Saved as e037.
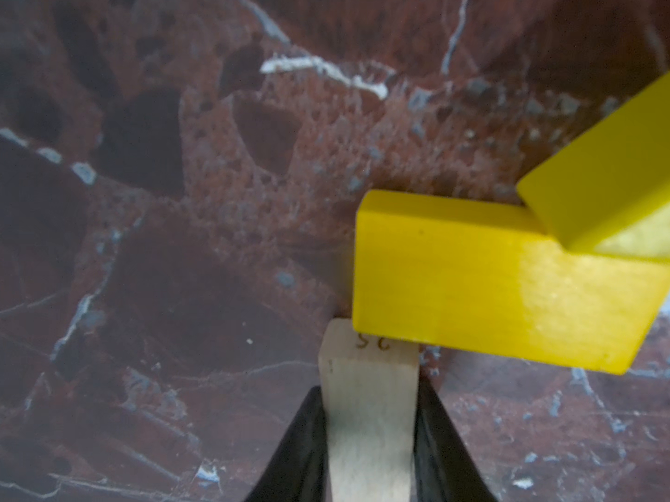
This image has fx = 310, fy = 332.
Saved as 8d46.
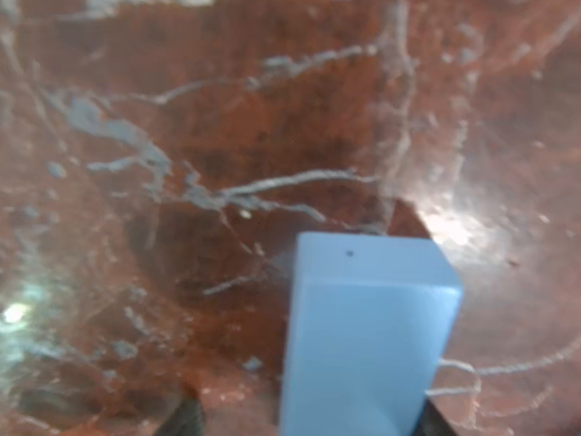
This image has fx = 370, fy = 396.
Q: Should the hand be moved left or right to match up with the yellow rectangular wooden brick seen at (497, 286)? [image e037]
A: right
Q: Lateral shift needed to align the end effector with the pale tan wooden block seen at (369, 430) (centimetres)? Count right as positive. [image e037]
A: -0.1
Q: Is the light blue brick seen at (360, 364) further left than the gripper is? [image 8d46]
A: No.
